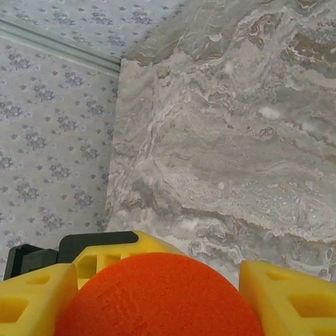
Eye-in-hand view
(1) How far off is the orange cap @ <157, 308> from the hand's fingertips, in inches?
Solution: 0.8 in.
